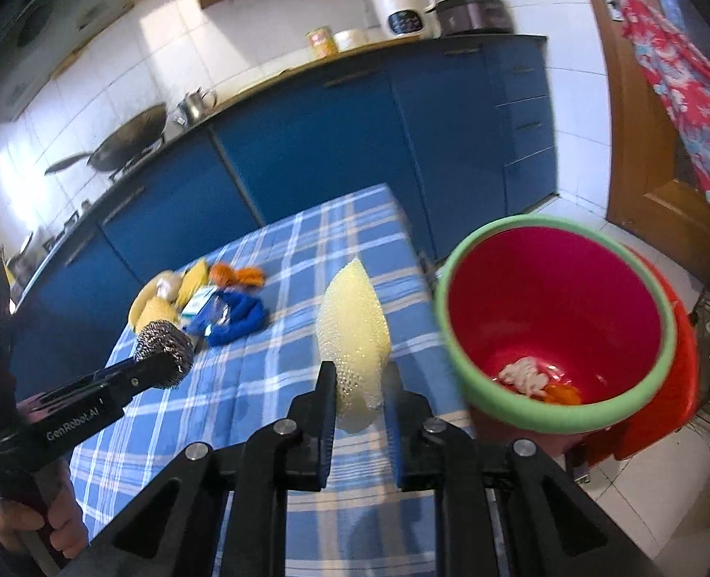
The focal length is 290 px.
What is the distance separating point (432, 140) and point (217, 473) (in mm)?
913

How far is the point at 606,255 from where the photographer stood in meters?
0.24

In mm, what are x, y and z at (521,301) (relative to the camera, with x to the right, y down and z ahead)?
(225, 17, 353)

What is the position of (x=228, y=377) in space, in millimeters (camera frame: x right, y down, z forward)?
(-124, 86, 258)

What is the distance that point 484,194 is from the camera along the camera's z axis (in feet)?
3.16

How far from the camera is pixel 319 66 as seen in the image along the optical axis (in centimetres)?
55.6

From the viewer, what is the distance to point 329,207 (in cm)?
46.1

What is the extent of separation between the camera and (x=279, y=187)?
0.69m

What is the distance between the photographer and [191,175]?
58.7cm

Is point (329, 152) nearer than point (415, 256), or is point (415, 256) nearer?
point (415, 256)

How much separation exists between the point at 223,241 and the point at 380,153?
483 millimetres

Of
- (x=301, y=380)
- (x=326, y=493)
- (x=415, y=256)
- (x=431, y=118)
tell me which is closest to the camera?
(x=326, y=493)

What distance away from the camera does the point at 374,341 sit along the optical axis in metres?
0.12

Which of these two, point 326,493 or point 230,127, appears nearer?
point 326,493

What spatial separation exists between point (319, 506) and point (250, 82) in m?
1.27

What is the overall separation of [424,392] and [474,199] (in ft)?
3.10

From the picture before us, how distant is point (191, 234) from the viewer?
66.0 centimetres

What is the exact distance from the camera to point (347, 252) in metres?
0.34

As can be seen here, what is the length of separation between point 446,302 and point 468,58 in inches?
34.61

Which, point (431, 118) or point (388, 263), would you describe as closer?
point (388, 263)

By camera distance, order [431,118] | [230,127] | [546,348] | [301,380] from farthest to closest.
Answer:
[431,118]
[230,127]
[546,348]
[301,380]

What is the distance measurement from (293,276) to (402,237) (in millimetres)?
134

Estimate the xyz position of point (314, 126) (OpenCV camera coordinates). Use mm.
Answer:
(-101, -401, 644)
